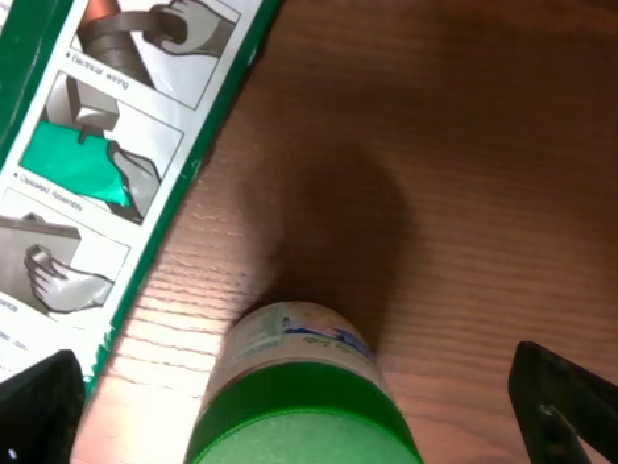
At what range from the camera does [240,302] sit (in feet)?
0.59

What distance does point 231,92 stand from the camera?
15.8 centimetres

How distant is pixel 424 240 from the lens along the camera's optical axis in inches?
7.14

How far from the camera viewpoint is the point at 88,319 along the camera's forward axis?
0.16 metres

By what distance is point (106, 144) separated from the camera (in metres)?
0.15

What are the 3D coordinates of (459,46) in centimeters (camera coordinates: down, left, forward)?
(-7.4, -6.0, 17.2)

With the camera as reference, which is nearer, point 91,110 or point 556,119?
point 91,110

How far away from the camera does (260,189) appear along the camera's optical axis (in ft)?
0.57

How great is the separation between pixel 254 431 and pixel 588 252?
16.3cm

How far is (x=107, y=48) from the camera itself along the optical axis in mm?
148

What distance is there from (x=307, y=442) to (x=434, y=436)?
118 millimetres

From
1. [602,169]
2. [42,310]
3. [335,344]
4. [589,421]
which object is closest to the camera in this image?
[589,421]

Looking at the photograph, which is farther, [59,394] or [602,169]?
[602,169]

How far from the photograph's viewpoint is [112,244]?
0.517 feet

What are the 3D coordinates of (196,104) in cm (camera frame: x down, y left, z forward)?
(-4.7, 4.1, 15.5)

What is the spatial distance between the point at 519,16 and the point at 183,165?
14.5 cm

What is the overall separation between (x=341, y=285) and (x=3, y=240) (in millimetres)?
133
